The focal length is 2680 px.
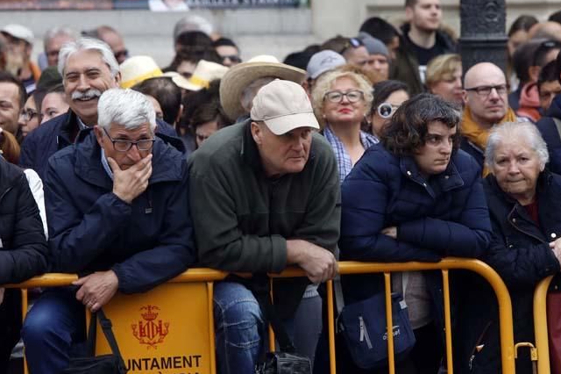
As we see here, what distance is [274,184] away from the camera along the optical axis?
39.8 feet

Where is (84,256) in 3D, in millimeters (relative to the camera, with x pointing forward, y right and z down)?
(11632, -852, 303)

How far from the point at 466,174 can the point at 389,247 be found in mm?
617

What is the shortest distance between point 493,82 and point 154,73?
2435 mm

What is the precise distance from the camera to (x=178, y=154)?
39.8ft

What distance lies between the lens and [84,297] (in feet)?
38.5

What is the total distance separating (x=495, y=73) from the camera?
16209mm

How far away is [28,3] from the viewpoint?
24984 mm

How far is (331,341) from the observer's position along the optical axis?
12328 mm

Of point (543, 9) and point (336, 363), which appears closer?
point (336, 363)

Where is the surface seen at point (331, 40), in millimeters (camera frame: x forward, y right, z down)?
(19374, 371, -1056)

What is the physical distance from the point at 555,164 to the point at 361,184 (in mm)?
2914

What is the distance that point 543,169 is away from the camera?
13.1 m

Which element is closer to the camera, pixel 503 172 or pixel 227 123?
pixel 503 172

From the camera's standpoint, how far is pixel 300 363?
1169cm

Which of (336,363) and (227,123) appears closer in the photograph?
(336,363)

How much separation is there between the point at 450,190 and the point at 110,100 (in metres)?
1.78

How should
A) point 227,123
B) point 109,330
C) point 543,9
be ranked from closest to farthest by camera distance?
1. point 109,330
2. point 227,123
3. point 543,9

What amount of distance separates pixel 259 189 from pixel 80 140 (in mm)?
1586

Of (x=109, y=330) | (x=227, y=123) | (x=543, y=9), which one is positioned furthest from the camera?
(x=543, y=9)

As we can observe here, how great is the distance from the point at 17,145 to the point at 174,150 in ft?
7.67

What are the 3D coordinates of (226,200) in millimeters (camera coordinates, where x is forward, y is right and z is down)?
(11920, -240, 60)

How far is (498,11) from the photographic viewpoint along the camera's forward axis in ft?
59.4
